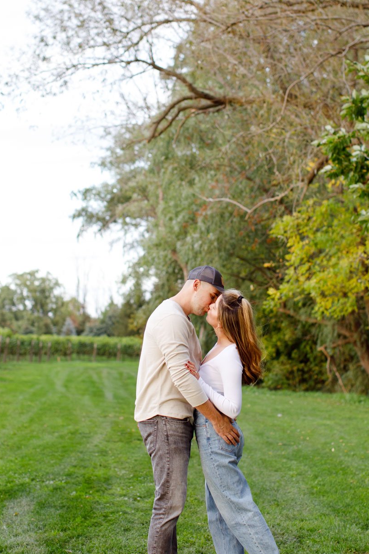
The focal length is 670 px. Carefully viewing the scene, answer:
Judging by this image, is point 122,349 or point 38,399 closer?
point 38,399

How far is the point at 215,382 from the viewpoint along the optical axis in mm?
3756

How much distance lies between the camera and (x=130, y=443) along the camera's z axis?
9.02m

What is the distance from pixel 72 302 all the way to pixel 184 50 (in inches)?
2255

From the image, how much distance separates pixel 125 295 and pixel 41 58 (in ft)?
52.8

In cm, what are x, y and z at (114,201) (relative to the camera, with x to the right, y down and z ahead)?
(-277, -296, 2615)

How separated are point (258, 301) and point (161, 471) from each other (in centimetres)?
1717

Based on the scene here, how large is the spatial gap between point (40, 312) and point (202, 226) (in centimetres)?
4555

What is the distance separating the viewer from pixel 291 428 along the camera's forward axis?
11137 mm

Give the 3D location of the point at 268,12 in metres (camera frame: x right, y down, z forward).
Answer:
(1.36, -4.28, 10.53)

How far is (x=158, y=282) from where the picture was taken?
22516mm

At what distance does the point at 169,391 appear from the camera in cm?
367

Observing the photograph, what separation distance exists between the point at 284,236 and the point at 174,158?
152 inches

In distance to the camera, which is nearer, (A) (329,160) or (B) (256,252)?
(A) (329,160)

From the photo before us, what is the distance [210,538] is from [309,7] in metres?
8.04

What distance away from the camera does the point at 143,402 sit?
12.2 ft

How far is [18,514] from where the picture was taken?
17.4ft

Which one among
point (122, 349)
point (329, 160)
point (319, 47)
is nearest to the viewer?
point (329, 160)

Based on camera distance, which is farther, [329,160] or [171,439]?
[329,160]

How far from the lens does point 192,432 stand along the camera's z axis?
3823 mm

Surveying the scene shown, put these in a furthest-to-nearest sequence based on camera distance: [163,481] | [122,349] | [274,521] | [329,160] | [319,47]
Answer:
1. [122,349]
2. [319,47]
3. [329,160]
4. [274,521]
5. [163,481]

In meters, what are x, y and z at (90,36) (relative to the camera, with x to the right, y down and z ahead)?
(-1.61, -4.12, 11.17)

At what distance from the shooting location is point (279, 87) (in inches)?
455
